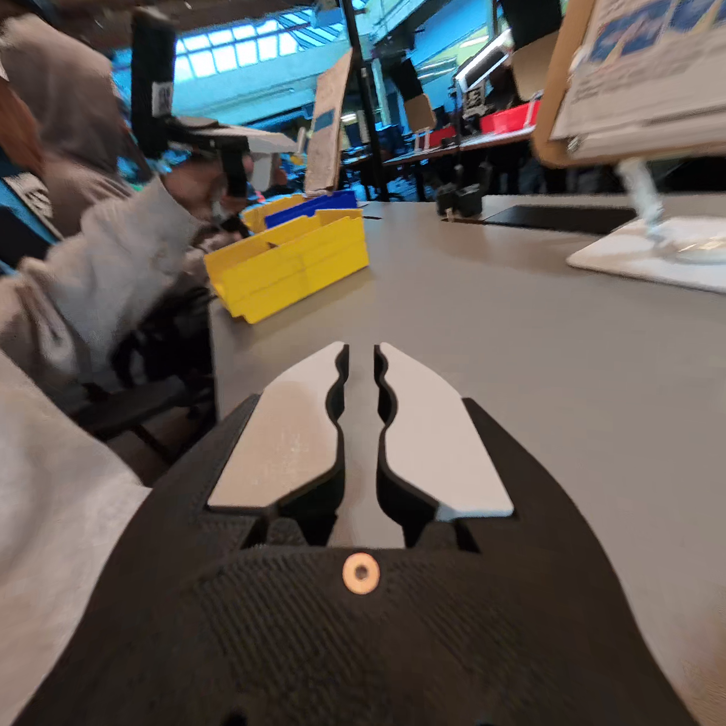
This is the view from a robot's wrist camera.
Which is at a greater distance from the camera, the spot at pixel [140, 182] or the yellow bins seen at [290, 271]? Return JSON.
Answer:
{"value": "spot at pixel [140, 182]"}
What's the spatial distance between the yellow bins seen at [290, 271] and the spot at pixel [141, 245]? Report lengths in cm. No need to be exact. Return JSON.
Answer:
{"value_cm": 21}
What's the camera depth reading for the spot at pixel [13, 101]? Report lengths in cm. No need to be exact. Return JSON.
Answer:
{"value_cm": 121}
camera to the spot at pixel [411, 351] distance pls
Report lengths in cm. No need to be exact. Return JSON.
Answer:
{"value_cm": 35}
